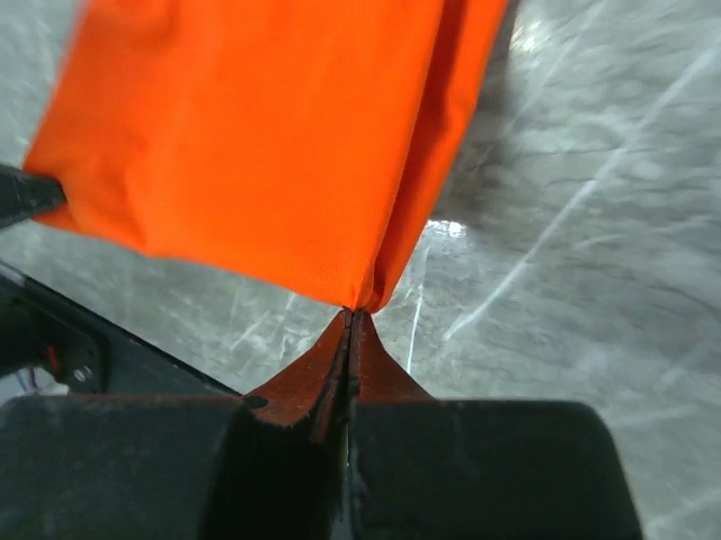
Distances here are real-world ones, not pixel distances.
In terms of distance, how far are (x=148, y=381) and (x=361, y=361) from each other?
0.317m

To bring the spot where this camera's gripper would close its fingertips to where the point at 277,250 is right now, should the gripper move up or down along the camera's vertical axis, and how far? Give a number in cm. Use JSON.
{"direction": "up", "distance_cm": 2.6}

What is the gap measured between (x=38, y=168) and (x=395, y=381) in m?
0.234

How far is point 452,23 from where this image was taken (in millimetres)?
171

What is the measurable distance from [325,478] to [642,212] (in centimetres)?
16.4

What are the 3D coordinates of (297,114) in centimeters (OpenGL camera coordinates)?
(-3.3, 7.0, -20.2)

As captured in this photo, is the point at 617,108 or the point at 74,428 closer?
the point at 74,428

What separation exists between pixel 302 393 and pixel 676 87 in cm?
16.8

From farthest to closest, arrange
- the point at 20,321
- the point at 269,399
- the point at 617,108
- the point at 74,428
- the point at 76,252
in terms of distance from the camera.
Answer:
1. the point at 20,321
2. the point at 76,252
3. the point at 617,108
4. the point at 269,399
5. the point at 74,428

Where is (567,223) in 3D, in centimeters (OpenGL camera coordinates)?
(8.3, 1.9, -18.5)

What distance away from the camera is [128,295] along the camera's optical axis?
0.335 m

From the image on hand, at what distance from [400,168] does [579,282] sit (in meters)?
0.091

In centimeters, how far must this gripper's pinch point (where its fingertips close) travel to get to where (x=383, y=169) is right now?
6.9

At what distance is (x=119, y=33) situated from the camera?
23.2cm

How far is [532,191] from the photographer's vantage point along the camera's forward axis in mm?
187

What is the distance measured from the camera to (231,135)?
213 mm

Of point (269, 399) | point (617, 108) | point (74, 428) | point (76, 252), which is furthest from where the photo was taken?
point (76, 252)

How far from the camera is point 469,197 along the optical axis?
200mm

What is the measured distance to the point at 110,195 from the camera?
0.225 meters

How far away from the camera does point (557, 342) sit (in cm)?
20.1

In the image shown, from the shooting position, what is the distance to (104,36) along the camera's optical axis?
9.23 inches

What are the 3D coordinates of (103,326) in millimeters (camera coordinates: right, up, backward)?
(-219, -49, -361)

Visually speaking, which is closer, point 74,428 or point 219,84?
point 74,428

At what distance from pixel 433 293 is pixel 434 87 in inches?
3.78

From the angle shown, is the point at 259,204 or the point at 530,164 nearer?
the point at 530,164

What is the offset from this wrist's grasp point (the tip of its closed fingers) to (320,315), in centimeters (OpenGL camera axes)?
(-2.3, -0.9, -10.8)

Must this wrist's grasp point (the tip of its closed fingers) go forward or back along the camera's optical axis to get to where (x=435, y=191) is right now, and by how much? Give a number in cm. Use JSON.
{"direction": "forward", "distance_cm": 3.7}
